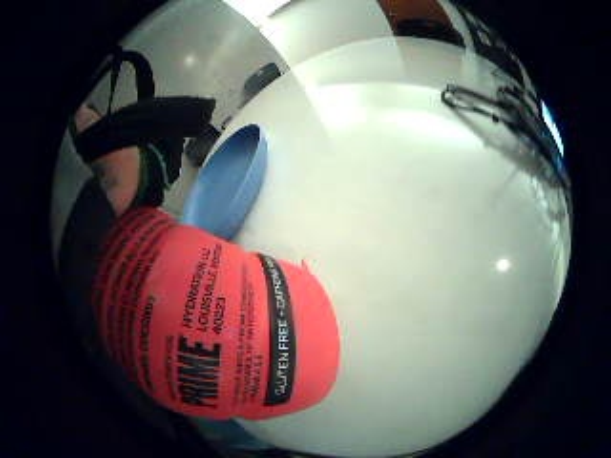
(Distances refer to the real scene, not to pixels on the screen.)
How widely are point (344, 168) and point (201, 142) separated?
785 mm

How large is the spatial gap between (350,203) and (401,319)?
8.6 cm

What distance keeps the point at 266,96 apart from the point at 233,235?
19.24 inches

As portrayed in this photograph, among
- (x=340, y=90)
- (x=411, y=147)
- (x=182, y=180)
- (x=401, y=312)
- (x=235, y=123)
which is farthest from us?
(x=182, y=180)

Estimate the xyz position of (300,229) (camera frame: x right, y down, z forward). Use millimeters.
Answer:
(-8, 8, 121)

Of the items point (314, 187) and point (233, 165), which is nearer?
point (314, 187)

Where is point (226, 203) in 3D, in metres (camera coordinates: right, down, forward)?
(-0.143, -0.030, 0.223)

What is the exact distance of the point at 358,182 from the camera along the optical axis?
0.363 ft

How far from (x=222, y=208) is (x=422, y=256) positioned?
26.8 cm

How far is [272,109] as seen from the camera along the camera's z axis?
28.6cm

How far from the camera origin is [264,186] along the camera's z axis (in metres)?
0.173

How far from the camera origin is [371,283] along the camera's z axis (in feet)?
0.262

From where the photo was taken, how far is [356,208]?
0.103 meters

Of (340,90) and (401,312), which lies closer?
(401,312)

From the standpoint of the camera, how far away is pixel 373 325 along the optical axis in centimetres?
7.0

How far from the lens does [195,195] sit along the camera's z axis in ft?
0.811

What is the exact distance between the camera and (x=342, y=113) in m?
0.155

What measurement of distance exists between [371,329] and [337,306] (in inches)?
1.04

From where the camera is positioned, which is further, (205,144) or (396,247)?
(205,144)

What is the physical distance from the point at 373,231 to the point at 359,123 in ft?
0.408

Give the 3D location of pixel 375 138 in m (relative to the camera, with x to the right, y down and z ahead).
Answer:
(0.062, -0.078, 0.118)

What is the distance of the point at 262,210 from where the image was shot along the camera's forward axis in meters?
0.157

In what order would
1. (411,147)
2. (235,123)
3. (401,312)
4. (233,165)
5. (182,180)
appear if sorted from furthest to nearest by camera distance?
(182,180) > (235,123) > (233,165) > (411,147) > (401,312)
